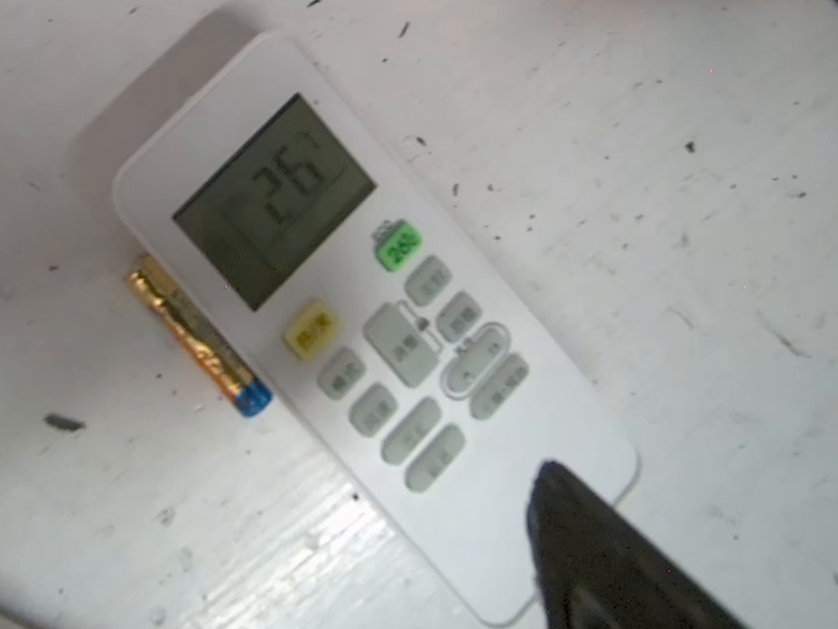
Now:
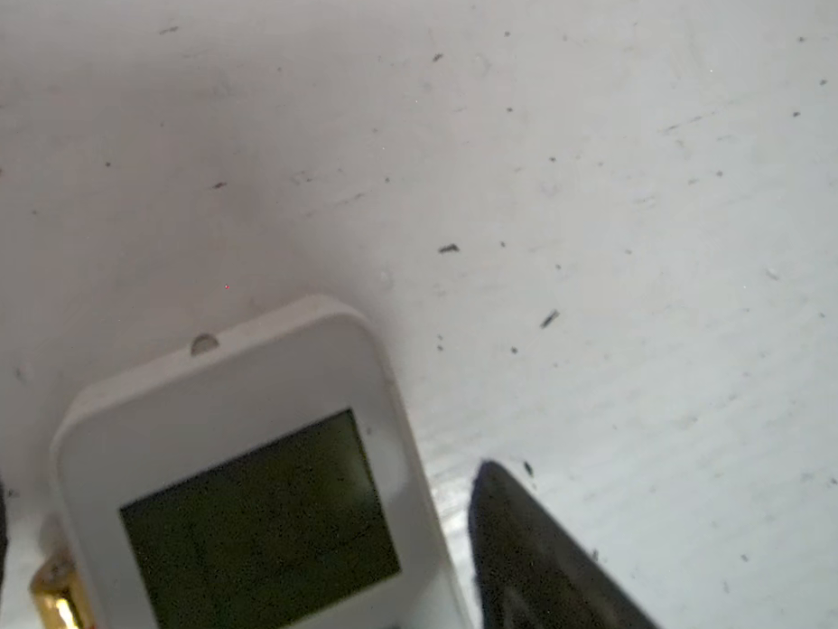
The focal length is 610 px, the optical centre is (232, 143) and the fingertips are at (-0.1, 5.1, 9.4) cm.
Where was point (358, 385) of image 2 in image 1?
[297, 74]
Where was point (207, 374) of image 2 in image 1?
[191, 107]
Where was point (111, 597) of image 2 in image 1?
[186, 273]
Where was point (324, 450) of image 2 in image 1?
[294, 129]
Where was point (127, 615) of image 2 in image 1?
[203, 281]
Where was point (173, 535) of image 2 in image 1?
[214, 222]
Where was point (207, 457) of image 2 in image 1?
[215, 161]
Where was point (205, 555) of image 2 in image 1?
[240, 227]
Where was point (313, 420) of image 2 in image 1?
[276, 111]
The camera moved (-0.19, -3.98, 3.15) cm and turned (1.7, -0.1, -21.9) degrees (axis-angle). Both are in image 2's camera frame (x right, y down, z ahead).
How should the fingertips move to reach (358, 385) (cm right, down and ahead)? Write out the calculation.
Match in image 1: (297, 74)
Lens distortion: small, but non-square pixels can throw off triangulation
Depth ≈ 9.6 cm
Right of the camera ≈ 2.0 cm
Down from the camera ≈ 3.6 cm
Offset = (right, down, depth) - fingertips = (2.0, 3.6, 9.6) - (-0.1, 5.1, 9.4) = (2.1, -1.5, 0.2) cm
Would the fingertips close on that exact spot? maybe
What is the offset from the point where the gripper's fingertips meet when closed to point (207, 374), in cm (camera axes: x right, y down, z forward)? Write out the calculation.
Match in image 1: (191, 107)
Lens distortion: small
Without the rotation = (191, 107) rotated by (-1.7, 0.1, 21.9) degrees = (205, 112)
Shift in y = 112 - 374 = -262 px
Pixels from centre = 112 - 143 = -31 px
Depth = (focal length × move down - pixels from centre × move ahead) / shift = (610 × (-3.98) - (-31) × 3.15) / (-262) = (-2427.8 - (-97.65)) / (-262) = -2330.15 / (-262) = 8.9 cm
Right of the camera ≈ -0.4 cm
Down from the camera ≈ 3.1 cm
Offset = (right, down, depth) - fingertips = (-0.4, 3.1, 8.9) - (-0.1, 5.1, 9.4) = (-0.3, -2.0, -0.5) cm
Would the fingertips close on that exact spot? no
